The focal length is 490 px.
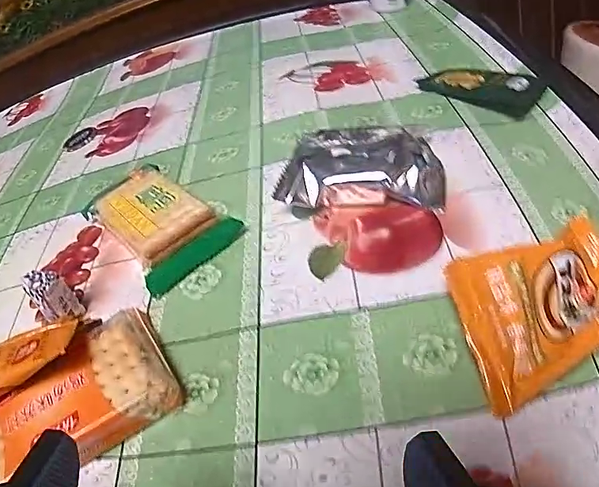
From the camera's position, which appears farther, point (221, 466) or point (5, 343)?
point (5, 343)

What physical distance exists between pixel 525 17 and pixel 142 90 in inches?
45.89

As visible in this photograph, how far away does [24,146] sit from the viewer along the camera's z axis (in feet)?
1.591

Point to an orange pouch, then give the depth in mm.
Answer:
(543, 306), 174 mm

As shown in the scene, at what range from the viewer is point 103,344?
0.206 meters

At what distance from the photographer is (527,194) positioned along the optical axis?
25.2 centimetres

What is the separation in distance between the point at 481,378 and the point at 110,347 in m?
0.160

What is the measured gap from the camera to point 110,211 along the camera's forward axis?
11.36 inches

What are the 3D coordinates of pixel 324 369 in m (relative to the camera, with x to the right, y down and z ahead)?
(0.011, 0.051, 0.196)

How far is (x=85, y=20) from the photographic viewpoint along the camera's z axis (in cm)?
113.4

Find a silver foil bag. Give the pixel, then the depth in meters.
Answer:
(365,172), 0.259 meters

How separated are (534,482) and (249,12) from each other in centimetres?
126.7

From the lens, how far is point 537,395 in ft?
0.546

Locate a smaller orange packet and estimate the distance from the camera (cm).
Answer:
(13, 362), 18.9 cm

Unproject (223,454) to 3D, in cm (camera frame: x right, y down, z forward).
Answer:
(-2.8, 8.1, 17.5)

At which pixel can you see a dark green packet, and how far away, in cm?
(479, 89), 32.0 cm

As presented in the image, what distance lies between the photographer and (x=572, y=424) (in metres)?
0.154

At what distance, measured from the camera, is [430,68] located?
15.37 inches

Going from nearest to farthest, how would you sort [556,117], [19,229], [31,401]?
[31,401] < [556,117] < [19,229]

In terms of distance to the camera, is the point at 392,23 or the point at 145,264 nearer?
the point at 145,264

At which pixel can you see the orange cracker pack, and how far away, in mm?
[68,401], 183 mm

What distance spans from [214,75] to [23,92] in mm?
1062
